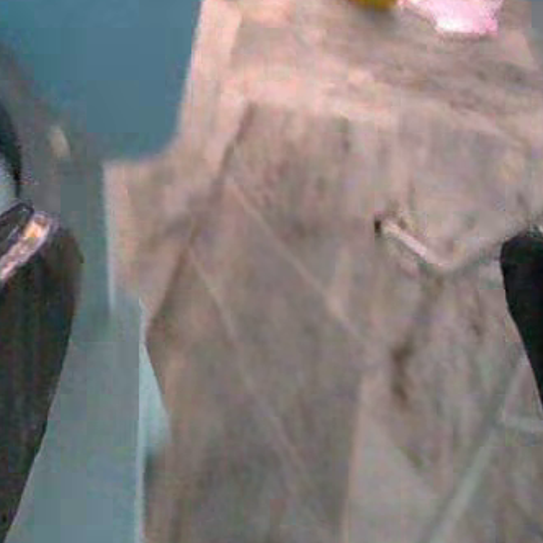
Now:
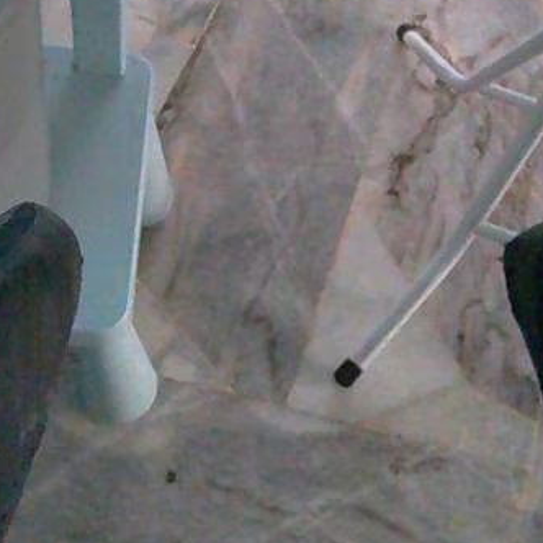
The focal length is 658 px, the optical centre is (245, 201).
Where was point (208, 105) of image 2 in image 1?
[197, 320]
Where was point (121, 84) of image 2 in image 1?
[112, 320]
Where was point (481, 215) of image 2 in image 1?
[497, 405]
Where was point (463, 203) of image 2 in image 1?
[473, 392]
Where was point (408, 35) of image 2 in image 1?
[384, 226]
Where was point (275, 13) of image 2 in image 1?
[253, 220]
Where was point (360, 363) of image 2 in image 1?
out of view
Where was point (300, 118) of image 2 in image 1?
[291, 322]
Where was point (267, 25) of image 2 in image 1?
[246, 232]
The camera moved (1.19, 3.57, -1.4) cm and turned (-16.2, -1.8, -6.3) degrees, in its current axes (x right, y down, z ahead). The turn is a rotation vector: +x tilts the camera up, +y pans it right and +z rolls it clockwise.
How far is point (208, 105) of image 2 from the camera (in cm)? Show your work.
Same point in image 1: (197, 320)
Lens distortion: small
Without the rotation = (197, 320) rotated by (16.2, 1.8, 6.3) degrees = (216, 128)
Shift in y = 128 − 105 = 23 px
Pixels from centre = 128 − 201 = -73 px
Depth = (focal length × move down − pixels from centre × move ahead) / shift = (658 × 3.57 − (-73) × (-1.4)) / 23 = (2349.06 − 102.2) / 23 = 2246.86 / 23 = 97.7 cm
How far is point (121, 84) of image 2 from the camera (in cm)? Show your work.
Same point in image 1: (112, 320)
Lens distortion: small
Without the rotation = (112, 320) rotated by (16.2, 1.8, 6.3) degrees = (133, 119)
Shift in y = 119 − 84 = 35 px
Pixels from centre = 119 − 201 = -82 px
Depth = (focal length × move down − pixels from centre × move ahead) / shift = (658 × 3.57 − (-82) × (-1.4)) / 35 = (2349.06 − 114.8) / 35 = 2234.26 / 35 = 63.8 cm
